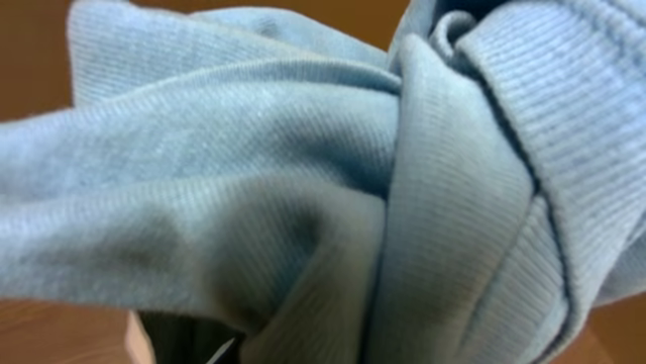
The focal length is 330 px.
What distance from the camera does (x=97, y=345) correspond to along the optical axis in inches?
14.86

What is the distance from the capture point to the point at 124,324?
392 mm

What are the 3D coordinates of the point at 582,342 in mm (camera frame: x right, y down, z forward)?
(359, 220, 443)

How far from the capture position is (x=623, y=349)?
17.18 inches

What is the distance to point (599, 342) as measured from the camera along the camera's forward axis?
1.466 feet

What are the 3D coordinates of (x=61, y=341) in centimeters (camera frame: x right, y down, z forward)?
(-30.0, 18.6, 37.5)

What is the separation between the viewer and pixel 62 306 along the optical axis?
395mm

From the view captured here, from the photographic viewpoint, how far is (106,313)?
0.396m

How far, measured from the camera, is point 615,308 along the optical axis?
0.452 metres

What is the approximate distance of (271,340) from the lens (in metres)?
0.060

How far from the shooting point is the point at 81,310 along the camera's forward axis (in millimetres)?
394
